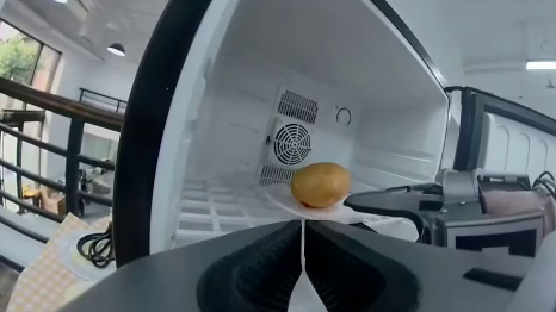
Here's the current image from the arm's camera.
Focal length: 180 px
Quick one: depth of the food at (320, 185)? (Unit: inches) 8.9 in
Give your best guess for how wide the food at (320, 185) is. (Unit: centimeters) 8.1 cm
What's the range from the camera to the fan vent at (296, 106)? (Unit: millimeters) 354 mm
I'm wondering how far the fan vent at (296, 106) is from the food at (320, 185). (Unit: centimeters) 18.0 cm
